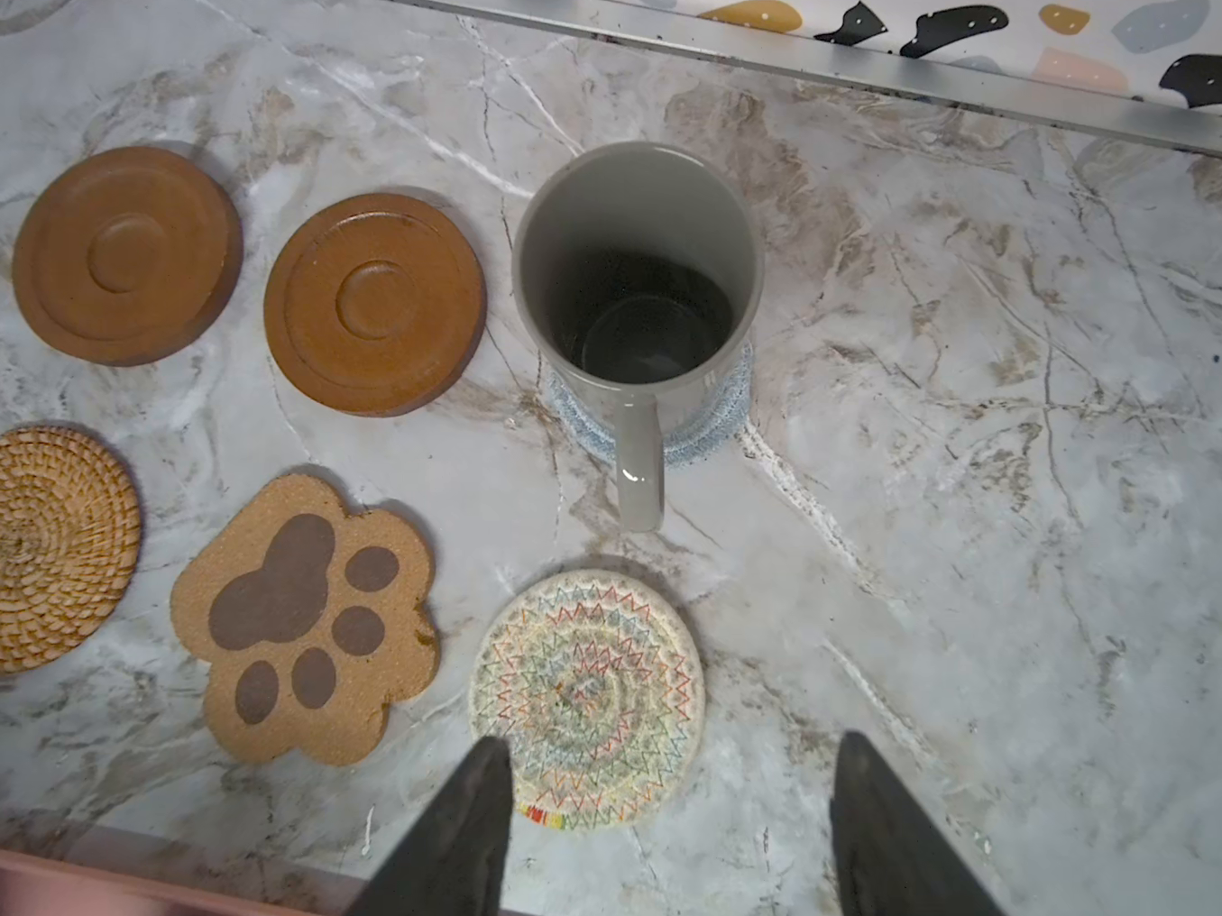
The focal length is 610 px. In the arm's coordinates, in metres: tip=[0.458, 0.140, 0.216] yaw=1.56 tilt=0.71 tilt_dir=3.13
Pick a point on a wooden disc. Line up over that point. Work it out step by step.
Wooden disc: pixel (129, 236)
Where the gripper would land: (675, 650)
Offset right in the image: about -0.283 m
Offset up in the image: about 0.187 m
Image right, in the arm's axes = (cos(yaw), sin(yaw)) = (cos(1.56), sin(1.56)) = (0.011, 1.000)
Image up, in the arm's axes = (-sin(yaw), cos(yaw)) = (-1.000, 0.011)
Move = offset right * image right + offset up * image up = -0.283 * (0.011, 1.000) + 0.187 * (-1.000, 0.011) = (-0.190, -0.281) m
New position = tip + move = (0.458, 0.140) + (-0.190, -0.281) = (0.268, -0.141) m
Distance to move = sqrt((-0.190)^2 + (-0.281)^2) = 0.339 m
Already lined up (within 0.02 m)? 0.339 >= 0.02, so no
